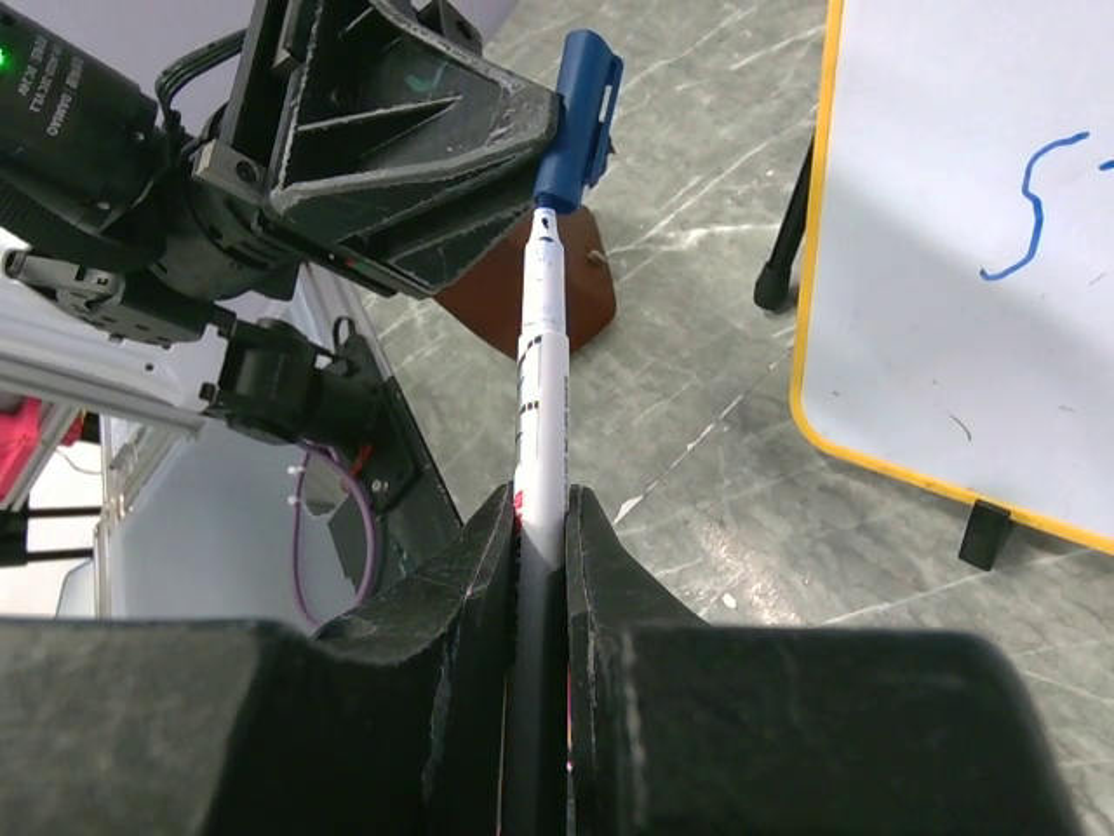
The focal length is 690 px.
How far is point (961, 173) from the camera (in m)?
0.25
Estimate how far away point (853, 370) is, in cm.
31.0
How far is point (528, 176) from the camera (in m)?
0.16
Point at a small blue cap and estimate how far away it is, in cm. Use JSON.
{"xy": [575, 164], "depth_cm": 15.3}
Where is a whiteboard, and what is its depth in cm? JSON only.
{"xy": [952, 361], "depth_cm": 27.6}
